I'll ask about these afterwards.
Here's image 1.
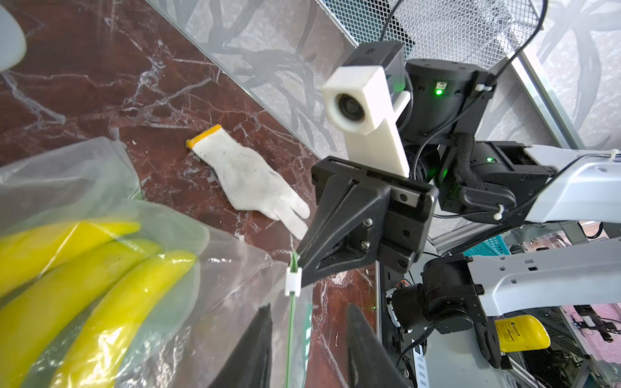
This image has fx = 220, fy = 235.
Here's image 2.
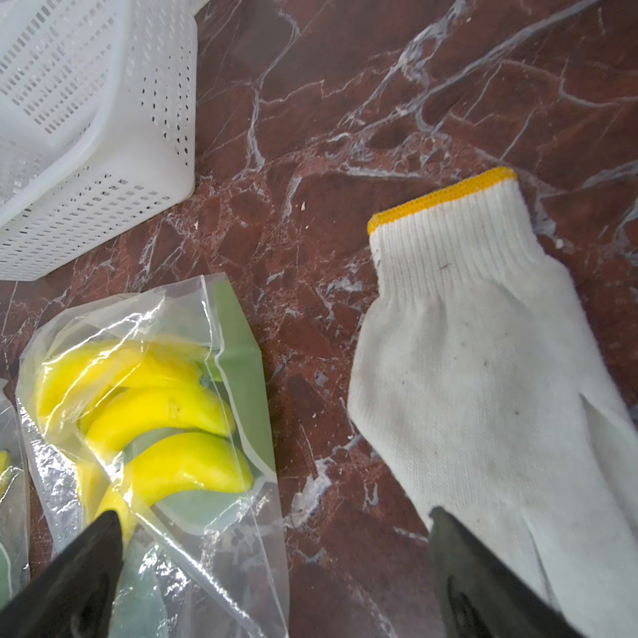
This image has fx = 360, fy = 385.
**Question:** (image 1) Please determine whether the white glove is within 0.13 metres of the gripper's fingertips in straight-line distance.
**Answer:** no

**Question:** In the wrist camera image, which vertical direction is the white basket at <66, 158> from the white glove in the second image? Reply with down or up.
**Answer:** up

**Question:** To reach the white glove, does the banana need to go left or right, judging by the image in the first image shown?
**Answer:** right

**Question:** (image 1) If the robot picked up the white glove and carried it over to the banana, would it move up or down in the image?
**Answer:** down

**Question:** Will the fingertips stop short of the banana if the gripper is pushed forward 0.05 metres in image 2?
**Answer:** yes

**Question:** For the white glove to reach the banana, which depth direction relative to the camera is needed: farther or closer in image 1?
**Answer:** closer

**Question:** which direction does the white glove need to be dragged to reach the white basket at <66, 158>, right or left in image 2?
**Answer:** left

